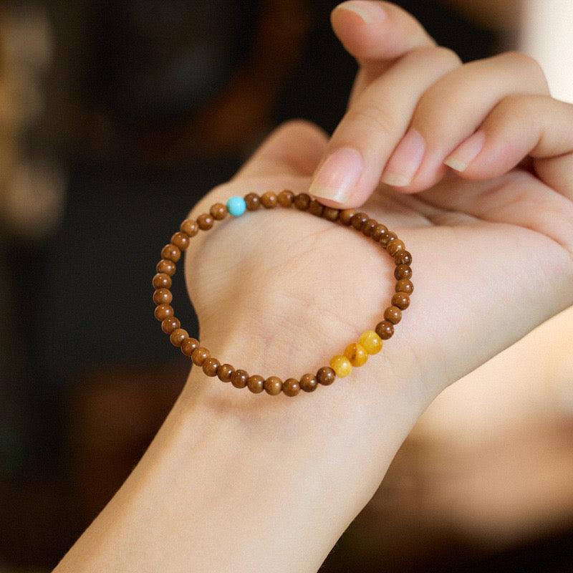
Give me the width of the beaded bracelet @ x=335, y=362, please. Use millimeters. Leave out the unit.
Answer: 60
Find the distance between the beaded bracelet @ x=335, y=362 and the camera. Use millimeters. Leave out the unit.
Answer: 222
